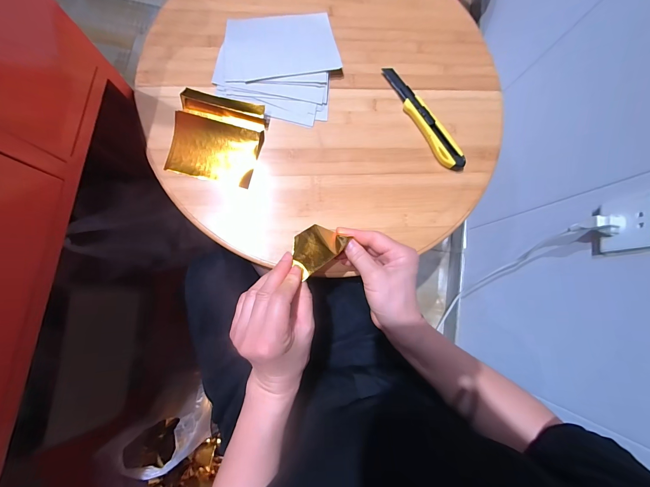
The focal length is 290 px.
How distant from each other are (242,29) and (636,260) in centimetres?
70.3

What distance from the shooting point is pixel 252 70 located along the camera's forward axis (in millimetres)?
430

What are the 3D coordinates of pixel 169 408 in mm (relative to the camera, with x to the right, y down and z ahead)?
(-324, 344, 593)

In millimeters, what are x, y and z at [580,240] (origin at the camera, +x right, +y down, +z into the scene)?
(471, -5, 526)

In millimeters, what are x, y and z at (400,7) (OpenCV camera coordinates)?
(127, -398, 481)

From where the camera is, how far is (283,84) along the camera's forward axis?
1.427 feet

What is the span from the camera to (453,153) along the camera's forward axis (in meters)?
0.445

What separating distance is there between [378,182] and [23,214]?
1.390ft

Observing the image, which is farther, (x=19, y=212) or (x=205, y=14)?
(x=205, y=14)

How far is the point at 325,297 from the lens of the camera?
439mm

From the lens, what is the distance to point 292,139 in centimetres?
43.5

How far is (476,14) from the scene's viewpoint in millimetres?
1066

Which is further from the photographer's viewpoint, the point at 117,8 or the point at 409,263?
the point at 117,8

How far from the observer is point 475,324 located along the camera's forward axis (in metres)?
0.784

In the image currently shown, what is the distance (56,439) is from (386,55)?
86.5 cm

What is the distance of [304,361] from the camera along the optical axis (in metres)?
0.303

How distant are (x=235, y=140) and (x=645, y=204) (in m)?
0.620

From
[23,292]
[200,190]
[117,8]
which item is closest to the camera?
[23,292]

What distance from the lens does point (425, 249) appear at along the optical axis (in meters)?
0.437

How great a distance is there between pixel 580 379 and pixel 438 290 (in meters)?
0.470

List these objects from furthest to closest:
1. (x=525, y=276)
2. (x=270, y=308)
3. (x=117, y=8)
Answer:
(x=117, y=8) > (x=525, y=276) > (x=270, y=308)

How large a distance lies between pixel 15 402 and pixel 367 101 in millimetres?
591

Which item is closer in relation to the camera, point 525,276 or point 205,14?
point 205,14
